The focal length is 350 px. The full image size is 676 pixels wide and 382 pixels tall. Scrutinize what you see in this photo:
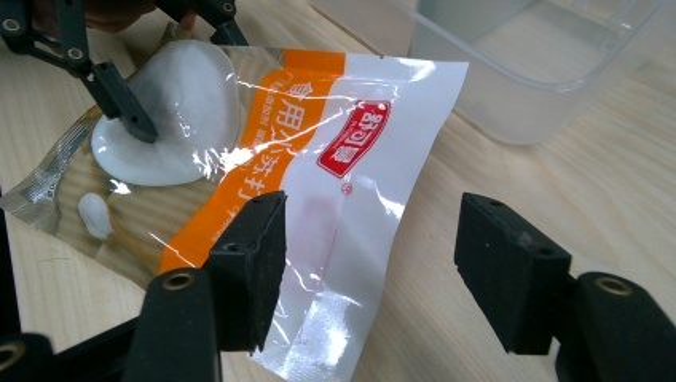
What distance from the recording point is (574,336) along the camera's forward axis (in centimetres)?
6.4

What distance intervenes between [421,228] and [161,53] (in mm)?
180

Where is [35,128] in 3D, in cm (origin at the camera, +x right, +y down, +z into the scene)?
(-20.7, -4.3, 23.6)

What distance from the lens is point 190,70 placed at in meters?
0.191

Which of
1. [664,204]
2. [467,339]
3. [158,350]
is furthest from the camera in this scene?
[664,204]

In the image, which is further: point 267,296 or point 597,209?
point 597,209

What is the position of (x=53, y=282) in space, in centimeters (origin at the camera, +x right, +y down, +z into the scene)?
(-14.5, 4.7, 17.5)

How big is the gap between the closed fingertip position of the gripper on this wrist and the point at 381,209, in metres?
0.033

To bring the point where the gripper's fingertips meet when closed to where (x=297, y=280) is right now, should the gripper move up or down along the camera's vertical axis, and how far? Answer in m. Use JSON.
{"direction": "down", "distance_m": 0.032}

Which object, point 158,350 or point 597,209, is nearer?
point 158,350

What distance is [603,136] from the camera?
184 millimetres

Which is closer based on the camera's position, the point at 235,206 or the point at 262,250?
the point at 262,250

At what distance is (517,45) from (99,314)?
0.284m

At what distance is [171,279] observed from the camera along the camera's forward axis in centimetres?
6.6

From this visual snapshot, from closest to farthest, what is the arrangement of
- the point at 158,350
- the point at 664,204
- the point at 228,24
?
1. the point at 158,350
2. the point at 664,204
3. the point at 228,24

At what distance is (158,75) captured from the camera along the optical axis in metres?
0.199

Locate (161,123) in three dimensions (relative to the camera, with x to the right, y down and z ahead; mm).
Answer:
(-96, -37, 189)

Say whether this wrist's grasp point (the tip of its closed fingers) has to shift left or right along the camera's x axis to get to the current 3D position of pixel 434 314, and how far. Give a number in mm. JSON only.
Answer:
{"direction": "right", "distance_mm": 33}

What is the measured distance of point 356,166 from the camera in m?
0.151

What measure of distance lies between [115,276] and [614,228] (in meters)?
0.240

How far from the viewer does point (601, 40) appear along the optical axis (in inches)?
8.56

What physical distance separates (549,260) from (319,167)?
10.4 centimetres

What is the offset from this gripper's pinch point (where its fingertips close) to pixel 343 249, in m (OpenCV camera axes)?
(-0.006, 0.018, 0.033)

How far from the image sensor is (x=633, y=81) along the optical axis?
200 millimetres

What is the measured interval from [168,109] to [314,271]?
12.5 centimetres

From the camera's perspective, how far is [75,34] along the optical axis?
15.9 centimetres

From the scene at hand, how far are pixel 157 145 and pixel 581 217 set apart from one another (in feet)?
0.702
